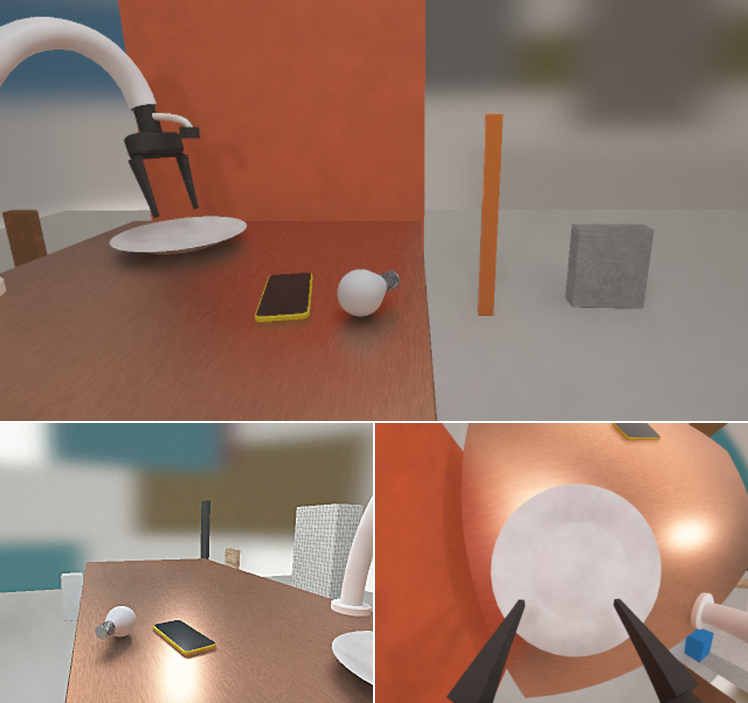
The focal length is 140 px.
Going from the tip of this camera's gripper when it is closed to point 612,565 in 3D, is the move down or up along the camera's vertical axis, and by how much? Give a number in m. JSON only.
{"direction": "up", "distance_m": 0.040}

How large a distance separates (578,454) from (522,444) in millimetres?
111

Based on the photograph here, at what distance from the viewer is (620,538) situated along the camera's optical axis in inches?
8.20

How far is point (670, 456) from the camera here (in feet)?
0.74

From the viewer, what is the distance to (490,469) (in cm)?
20.3

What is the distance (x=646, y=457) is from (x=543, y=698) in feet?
6.59

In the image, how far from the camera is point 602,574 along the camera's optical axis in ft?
0.68

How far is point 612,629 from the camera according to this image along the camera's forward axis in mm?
198

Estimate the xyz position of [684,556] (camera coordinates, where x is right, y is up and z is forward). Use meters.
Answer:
(0.252, 0.013, 0.222)

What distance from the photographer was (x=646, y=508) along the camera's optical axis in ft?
0.71

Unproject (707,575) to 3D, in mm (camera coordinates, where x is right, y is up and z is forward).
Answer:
(358, -31, 227)

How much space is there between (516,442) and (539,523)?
19.1 cm

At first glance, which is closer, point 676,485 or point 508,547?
point 508,547

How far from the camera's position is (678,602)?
0.22 meters

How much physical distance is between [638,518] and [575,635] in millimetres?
201

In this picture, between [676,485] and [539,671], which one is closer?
[539,671]

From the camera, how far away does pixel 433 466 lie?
189mm

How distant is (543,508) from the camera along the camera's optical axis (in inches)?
7.57

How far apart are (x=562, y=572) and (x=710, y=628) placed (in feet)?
9.41

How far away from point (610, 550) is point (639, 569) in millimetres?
58

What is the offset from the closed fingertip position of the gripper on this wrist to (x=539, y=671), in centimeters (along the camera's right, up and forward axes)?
(-4.9, -14.7, 5.1)

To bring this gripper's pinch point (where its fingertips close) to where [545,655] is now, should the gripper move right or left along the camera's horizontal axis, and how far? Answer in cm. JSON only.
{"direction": "left", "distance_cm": 3.5}

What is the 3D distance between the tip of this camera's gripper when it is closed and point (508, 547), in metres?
0.11

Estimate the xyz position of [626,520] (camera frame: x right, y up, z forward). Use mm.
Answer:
(99, 64, 201)
